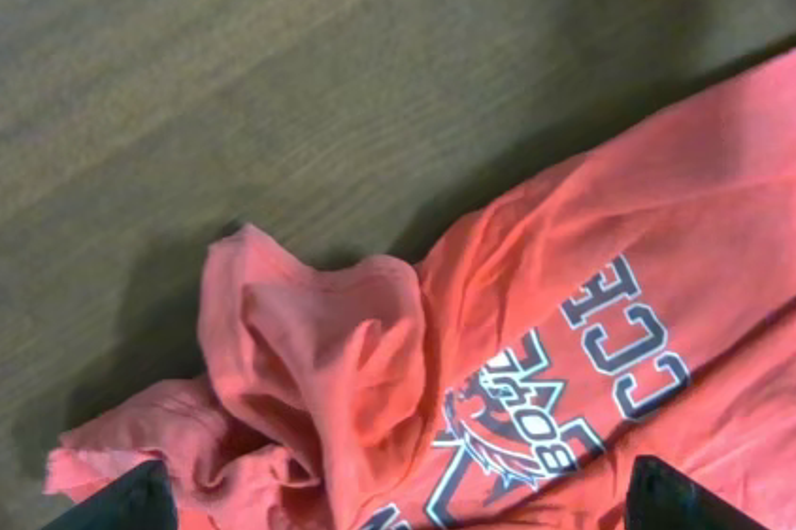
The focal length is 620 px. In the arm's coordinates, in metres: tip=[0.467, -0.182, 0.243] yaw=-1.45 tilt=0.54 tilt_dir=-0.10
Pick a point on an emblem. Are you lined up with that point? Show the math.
Emblem: pixel (508, 429)
Spot straight below the gripper: (349, 376)
Gap right in the image ≈ 0.094 m
Gap up in the image ≈ -0.037 m
Image right, in the arm's axes = (cos(yaw), sin(yaw)) = (cos(-1.45), sin(-1.45)) = (0.121, -0.993)
Image up, in the arm's axes = (-sin(yaw), cos(yaw)) = (0.993, 0.121)
Move = gap right * image right + gap up * image up = 0.094 * (0.121, -0.993) + (-0.037) * (0.993, 0.121) = (-0.025, -0.098) m
New position = tip + move = (0.467, -0.182) + (-0.025, -0.098) = (0.442, -0.280) m
Length of the move = sqrt((-0.025)^2 + (-0.098)^2) = 0.101 m
Lined up (within 0.02 m)? 0.101 >= 0.02, so no
